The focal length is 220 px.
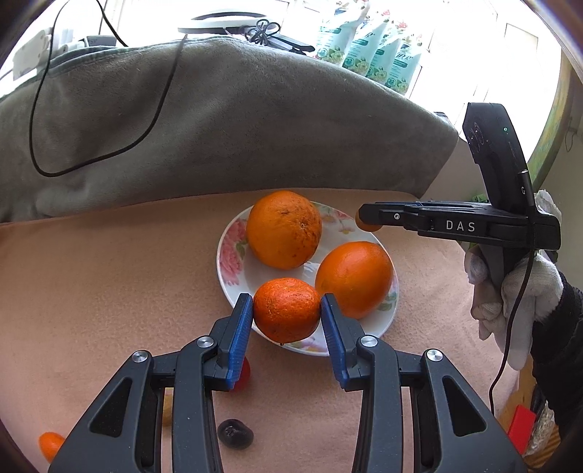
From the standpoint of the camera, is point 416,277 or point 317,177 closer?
point 416,277

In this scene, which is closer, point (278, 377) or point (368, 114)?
point (278, 377)

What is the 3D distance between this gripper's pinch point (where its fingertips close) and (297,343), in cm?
4.4

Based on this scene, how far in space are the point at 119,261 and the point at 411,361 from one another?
245mm

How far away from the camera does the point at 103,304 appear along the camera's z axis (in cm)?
14.5

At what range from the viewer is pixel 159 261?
0.635ft

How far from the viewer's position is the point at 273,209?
0.605ft

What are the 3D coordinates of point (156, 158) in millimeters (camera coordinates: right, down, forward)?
(-128, -81, 181)

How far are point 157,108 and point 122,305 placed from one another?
0.176m

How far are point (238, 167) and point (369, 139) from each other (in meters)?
0.187

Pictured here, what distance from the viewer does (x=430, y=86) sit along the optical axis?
3.212 feet

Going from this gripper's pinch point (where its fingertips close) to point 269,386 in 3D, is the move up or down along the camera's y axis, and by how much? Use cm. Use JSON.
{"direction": "down", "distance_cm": 7.6}

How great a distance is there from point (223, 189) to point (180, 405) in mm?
236

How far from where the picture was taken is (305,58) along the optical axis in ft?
0.594

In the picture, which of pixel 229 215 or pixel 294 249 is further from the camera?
pixel 229 215

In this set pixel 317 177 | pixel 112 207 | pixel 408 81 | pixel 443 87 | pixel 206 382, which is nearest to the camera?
pixel 206 382

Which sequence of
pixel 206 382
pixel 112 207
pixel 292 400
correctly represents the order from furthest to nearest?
pixel 112 207
pixel 292 400
pixel 206 382

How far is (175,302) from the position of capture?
0.172 metres

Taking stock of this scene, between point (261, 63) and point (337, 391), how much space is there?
300 mm

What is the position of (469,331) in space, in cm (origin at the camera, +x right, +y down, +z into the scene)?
(25.2, 12.4, 21.3)

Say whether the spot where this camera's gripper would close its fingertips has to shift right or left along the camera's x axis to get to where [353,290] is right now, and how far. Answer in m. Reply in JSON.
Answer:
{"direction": "right", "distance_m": 0.050}

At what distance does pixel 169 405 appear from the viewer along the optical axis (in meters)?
0.107

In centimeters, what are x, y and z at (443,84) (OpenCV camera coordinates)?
(109.4, -110.2, 97.1)

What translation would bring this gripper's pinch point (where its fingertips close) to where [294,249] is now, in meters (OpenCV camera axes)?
(0.006, -0.029, 0.057)

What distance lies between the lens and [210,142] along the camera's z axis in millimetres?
193

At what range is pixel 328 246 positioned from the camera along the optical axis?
0.830 ft

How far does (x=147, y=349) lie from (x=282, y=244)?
0.473 ft
